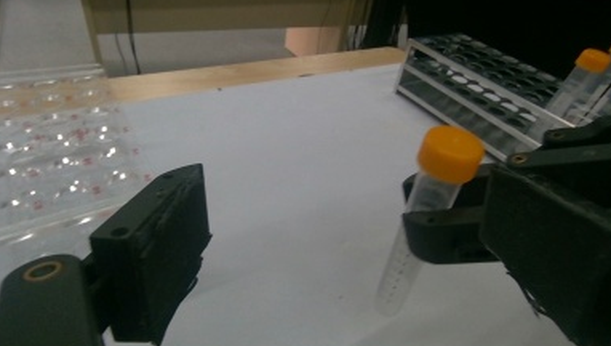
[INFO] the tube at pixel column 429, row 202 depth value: 0.132 m
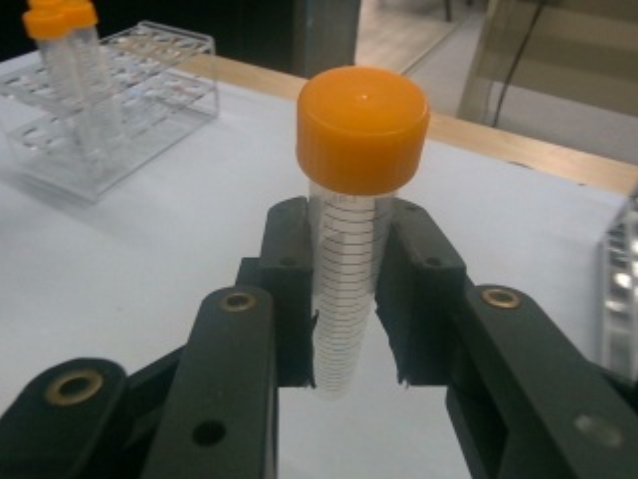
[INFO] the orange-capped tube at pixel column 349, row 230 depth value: 0.083 m
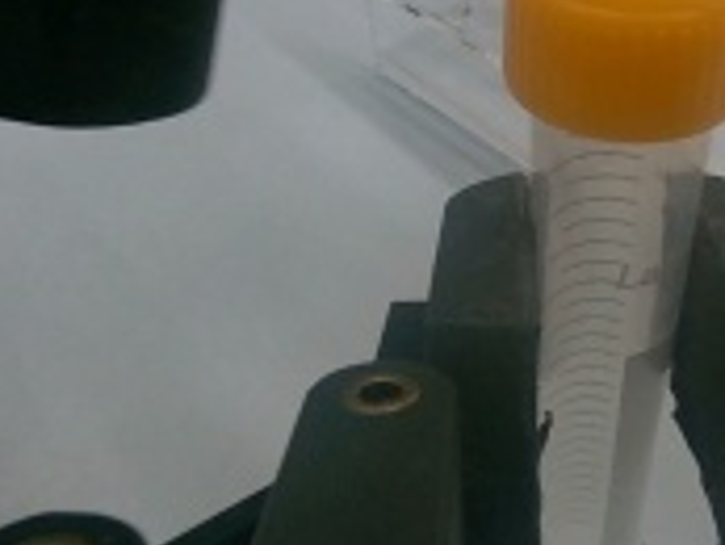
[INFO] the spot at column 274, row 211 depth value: 0.257 m
